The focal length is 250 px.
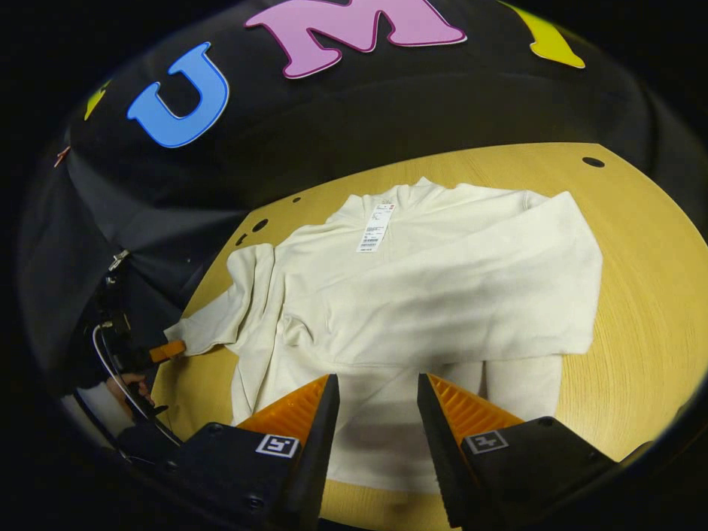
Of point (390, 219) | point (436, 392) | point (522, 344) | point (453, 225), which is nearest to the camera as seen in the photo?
point (436, 392)

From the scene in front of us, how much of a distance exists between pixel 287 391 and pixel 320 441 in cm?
19.9

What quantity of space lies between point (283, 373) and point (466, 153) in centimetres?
63.0

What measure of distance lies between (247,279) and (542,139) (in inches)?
30.80

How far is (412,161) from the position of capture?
21.87 inches

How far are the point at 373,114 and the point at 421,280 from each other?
0.440m

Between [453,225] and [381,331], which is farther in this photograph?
[453,225]

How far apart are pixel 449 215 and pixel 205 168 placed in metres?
0.665

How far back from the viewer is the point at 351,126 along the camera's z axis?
1.556 ft

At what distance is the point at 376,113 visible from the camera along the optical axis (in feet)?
1.430

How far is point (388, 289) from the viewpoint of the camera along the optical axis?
11.24 inches

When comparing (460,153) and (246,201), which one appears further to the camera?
(246,201)

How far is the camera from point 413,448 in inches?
5.47

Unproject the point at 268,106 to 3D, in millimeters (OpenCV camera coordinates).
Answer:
(-202, -407, 406)

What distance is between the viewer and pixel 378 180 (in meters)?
0.546

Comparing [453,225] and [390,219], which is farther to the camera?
[390,219]

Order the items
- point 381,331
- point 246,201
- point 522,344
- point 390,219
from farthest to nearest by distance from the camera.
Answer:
1. point 246,201
2. point 390,219
3. point 381,331
4. point 522,344

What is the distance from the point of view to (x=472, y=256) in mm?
252

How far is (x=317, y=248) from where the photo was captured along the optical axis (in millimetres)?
425

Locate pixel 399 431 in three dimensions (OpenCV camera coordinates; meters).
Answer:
(0.036, 0.160, 0.157)

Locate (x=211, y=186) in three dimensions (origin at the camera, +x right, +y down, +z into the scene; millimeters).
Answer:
(-456, -284, 634)

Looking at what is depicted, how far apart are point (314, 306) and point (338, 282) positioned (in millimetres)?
51

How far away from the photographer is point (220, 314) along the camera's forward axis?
1.400 ft
